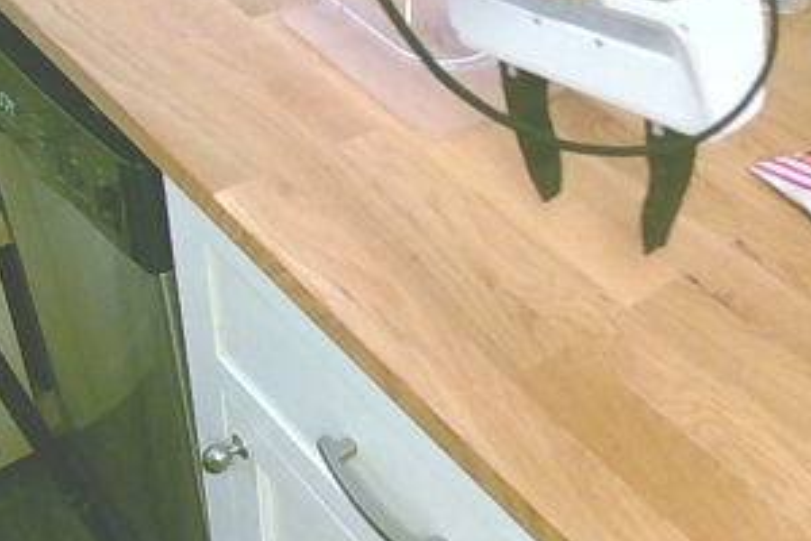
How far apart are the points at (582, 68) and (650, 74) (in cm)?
4.8
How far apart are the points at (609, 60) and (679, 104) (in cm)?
4.6
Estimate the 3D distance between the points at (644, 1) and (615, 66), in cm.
5.6
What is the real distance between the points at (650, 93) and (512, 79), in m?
0.12
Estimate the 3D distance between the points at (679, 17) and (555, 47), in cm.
10.1
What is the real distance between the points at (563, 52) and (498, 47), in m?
0.05
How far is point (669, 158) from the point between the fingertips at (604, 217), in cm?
9.2
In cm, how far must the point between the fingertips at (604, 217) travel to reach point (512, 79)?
9.9
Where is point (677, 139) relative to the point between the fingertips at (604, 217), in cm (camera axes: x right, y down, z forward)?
3.1, -4.2, -8.6
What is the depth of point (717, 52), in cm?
48.7
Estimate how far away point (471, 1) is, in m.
0.60
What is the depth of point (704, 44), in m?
0.48
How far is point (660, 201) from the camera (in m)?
0.58
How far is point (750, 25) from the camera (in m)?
0.50
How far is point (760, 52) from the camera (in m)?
0.51
